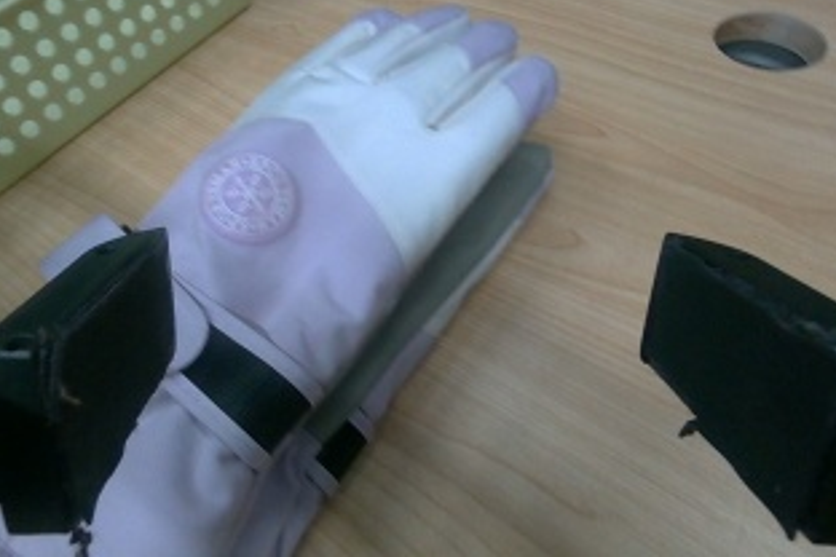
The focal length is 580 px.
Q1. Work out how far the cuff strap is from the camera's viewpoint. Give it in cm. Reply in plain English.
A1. The camera is 14.4 centimeters from the cuff strap.

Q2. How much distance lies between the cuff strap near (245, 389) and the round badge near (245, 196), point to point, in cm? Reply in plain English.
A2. I get 5.9 centimeters.

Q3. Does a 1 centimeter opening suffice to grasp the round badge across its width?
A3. No

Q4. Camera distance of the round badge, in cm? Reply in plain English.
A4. Around 17.5 centimeters.

